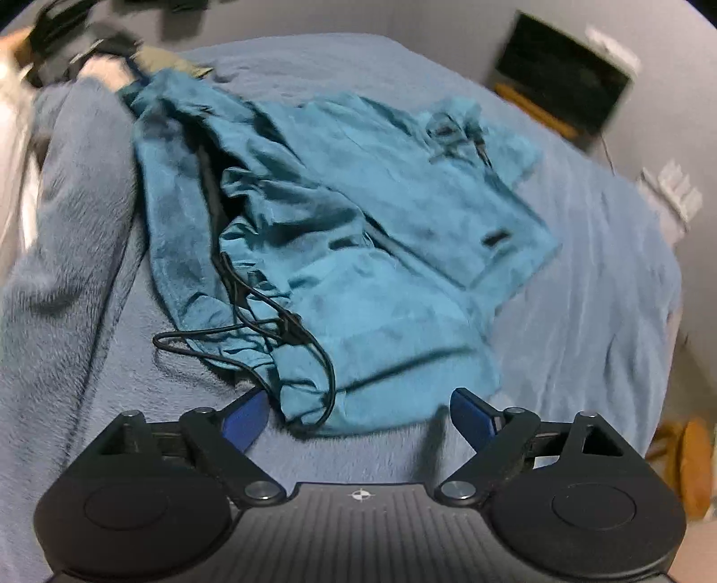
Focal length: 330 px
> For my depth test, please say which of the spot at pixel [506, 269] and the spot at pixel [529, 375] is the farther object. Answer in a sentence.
That would be the spot at pixel [506, 269].
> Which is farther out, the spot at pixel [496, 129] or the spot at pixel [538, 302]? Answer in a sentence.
It would be the spot at pixel [496, 129].
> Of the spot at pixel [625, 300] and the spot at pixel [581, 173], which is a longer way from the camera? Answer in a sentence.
The spot at pixel [581, 173] is further away.
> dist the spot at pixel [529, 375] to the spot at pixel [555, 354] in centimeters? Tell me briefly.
Best guess: 6.9 cm.
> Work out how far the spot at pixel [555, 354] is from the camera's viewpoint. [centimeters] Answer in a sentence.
It's about 43.2 cm away.
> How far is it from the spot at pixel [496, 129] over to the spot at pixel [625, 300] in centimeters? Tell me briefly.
approx 51.2 cm
